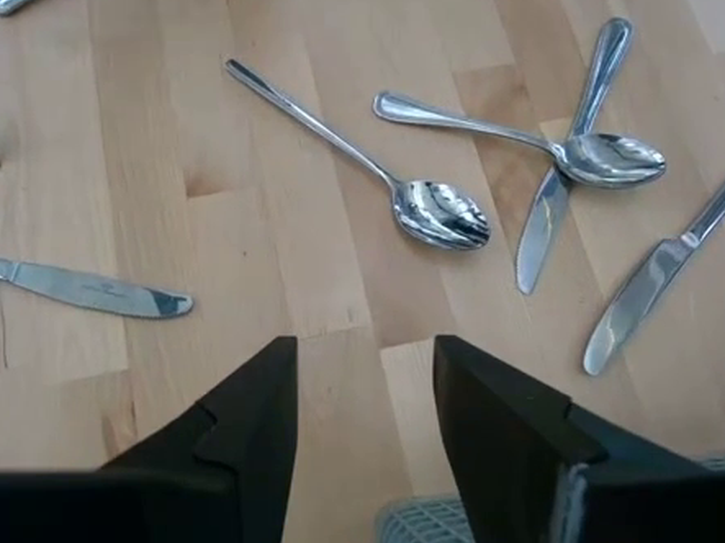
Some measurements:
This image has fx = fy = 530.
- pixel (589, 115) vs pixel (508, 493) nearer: Pixel (508, 493)
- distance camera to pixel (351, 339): 30.8 cm
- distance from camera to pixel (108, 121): 32.6 cm
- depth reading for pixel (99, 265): 30.2 cm
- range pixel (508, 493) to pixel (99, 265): 28.7 cm
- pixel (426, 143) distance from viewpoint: 34.6 cm
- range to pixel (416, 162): 34.2 cm
